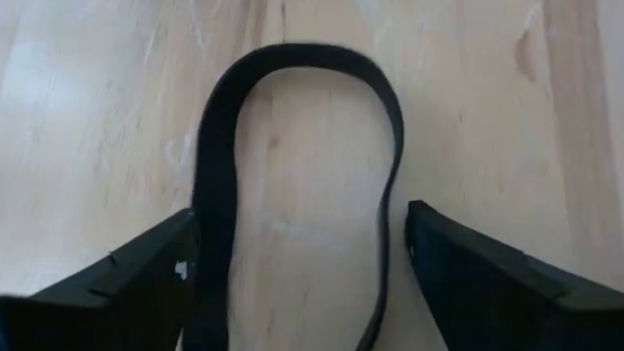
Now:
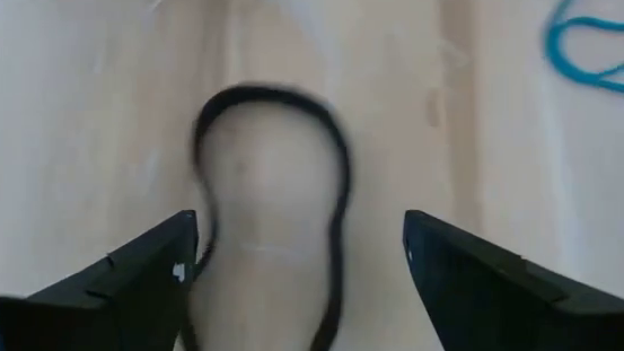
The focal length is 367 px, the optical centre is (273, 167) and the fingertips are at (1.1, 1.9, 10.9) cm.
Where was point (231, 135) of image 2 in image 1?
[267, 108]
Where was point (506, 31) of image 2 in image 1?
out of view
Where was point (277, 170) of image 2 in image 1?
[314, 143]
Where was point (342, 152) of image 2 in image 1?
[395, 118]
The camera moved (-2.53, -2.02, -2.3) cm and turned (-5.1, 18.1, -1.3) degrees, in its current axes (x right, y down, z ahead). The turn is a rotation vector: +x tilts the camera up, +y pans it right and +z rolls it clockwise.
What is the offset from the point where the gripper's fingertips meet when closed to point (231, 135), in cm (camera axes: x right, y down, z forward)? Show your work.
Same point in image 1: (267, 108)
Lens distortion: small
Corrected for the turn = (267, 108) rotated by (5.1, -18.1, 1.3) degrees = (147, 68)
Disparity in x = 147 - 231 = -84 px
Pixels from centre = 147 - 273 = -126 px
Depth = (focal length * move right - pixels from centre * move ahead) / disparity = (367 * (-2.53) - (-126) * (-2.3)) / (-84) = (-928.51 - 289.8) / (-84) = -1218.31 / (-84) = 14.5 cm
Right of the camera = (x - centre x) * depth / focal length = (231 - 273) * 14.5 / 367 = -1.7 cm
Down from the camera = (y - centre y) * depth / focal length = (135 - 167) * 14.5 / 367 = -1.3 cm
Offset = (right, down, depth) - fingertips = (-1.7, -1.3, 14.5) - (1.1, 1.9, 10.9) = (-2.8, -3.2, 3.6) cm
Between the fingers? no
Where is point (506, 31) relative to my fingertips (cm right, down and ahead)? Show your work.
Same point in image 1: out of view, so can't triangulate
Depth by eye ~ 16.2 cm
Right of the camera ~ 10.4 cm
Down from the camera ~ -6.1 cm
Offset = (right, down, depth) - fingertips = (10.4, -6.1, 16.2) - (1.1, 1.9, 10.9) = (9.3, -8.0, 5.3) cm
Between the fingers? no
